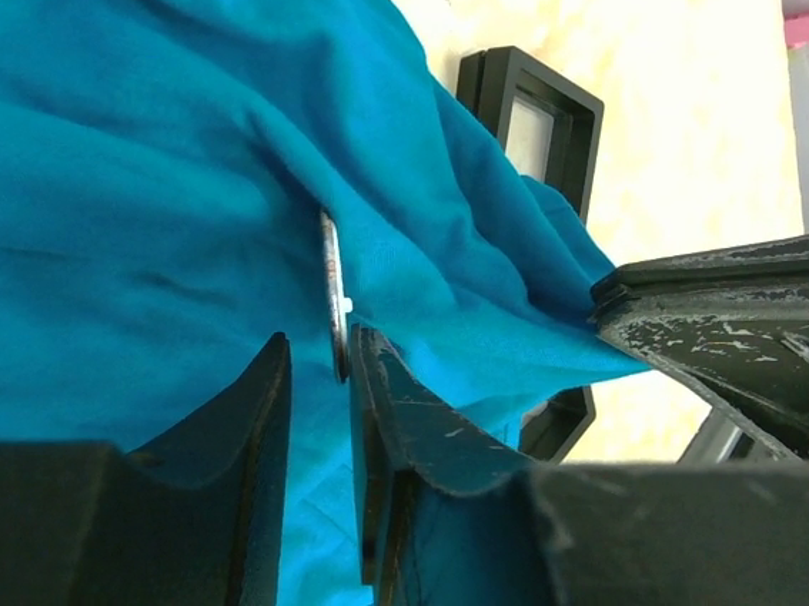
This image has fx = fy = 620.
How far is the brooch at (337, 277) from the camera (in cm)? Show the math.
True span ≈ 3.8 cm
Edges: (332, 219), (346, 378)
Span in the image = √((346 − 332)² + (378 − 219)²) = 160 px
Distance = focal length × true span ÷ span in the image = 620 × 3.8 ÷ 160 = 14.7 cm
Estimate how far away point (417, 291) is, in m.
0.15
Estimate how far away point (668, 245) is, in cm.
35.4
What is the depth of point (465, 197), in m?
0.17
